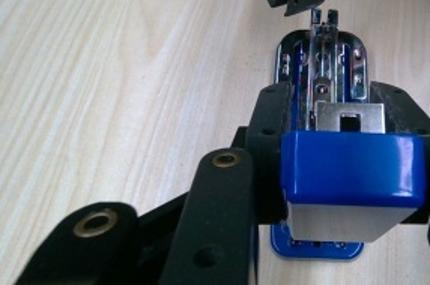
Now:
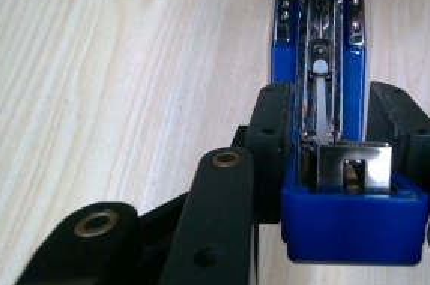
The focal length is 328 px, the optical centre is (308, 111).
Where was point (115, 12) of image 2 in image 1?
[118, 67]
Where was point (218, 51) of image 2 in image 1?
[220, 106]
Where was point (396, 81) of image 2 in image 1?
hidden
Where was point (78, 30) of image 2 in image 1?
[82, 85]
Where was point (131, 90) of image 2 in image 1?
[132, 146]
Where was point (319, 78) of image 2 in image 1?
moved
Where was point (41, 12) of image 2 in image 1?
[47, 67]
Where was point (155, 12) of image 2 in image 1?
[158, 67]
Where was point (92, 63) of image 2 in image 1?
[94, 119]
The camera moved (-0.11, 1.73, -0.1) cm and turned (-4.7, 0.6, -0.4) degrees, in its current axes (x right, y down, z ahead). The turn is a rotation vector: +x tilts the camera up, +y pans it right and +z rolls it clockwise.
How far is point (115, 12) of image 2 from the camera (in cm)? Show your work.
Same point in image 1: (118, 67)
Lens distortion: small
Without the rotation = (118, 67) rotated by (4.7, -0.6, 0.4) degrees = (111, 38)
Disparity in y = 38 − 12 = 26 px
Pixels from centre = 38 − 111 = -73 px
Depth = (focal length × move down − pixels from centre × move ahead) ÷ disparity = (328 × 1.73 − (-73) × (-0.1)) ÷ 26 = (567.44 − 7.3) ÷ 26 = 560.14 ÷ 26 = 21.5 cm
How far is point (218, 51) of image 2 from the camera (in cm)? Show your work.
Same point in image 1: (220, 106)
Lens distortion: small
Without the rotation = (220, 106) rotated by (4.7, -0.6, 0.4) degrees = (216, 78)
Disparity in y = 78 − 51 = 27 px
Pixels from centre = 78 − 111 = -33 px
Depth = (focal length × move down − pixels from centre × move ahead) ÷ disparity = (328 × 1.73 − (-33) × (-0.1)) ÷ 27 = (567.44 − 3.3) ÷ 27 = 564.14 ÷ 27 = 20.9 cm
